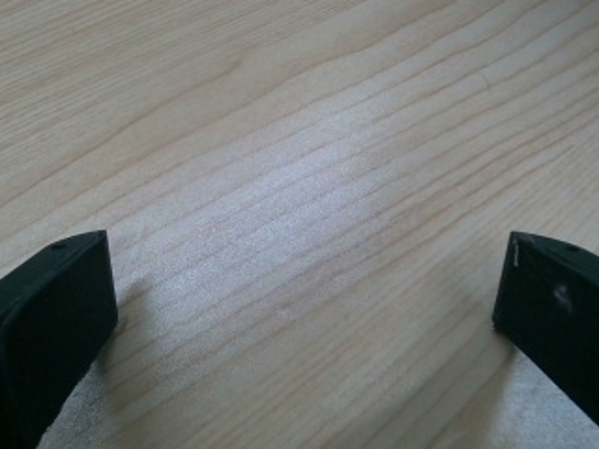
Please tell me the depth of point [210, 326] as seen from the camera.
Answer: Around 9.6 centimeters
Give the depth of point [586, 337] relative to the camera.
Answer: Around 7.1 centimeters
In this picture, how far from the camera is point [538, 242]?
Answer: Around 8.2 centimeters
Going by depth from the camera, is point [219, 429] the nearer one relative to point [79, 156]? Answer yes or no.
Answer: Yes
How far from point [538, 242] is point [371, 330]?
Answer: Around 4.0 centimeters
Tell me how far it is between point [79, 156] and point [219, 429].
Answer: Around 8.4 centimeters
